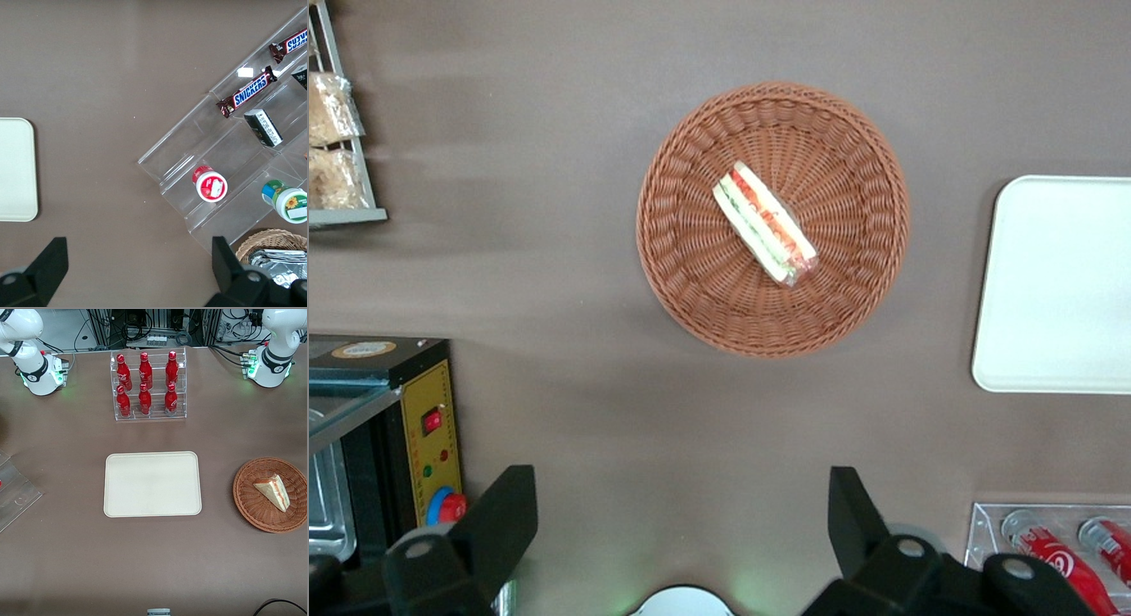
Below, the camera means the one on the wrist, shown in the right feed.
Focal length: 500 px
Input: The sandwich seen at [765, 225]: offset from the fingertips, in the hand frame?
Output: 5.6 centimetres to the right, 8.5 centimetres up, 34.8 centimetres forward
